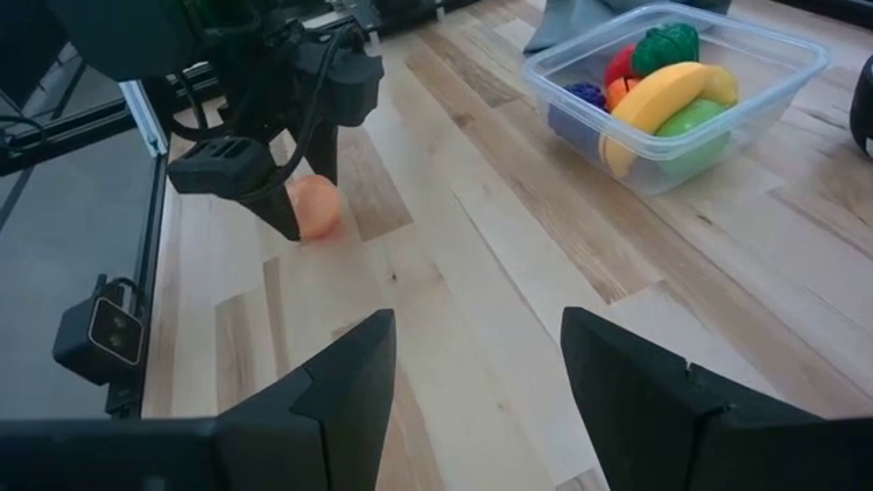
What's the sideways correction so the jaws line up with the yellow banana at (662, 98)?
Right 15.2 centimetres

If we only count the gripper's forward direction, how far is the yellow banana at (662, 98) from the fingertips?
24.3 centimetres

In the image, to point at the yellow banana at (662, 98), up or down for the end effector?
Up

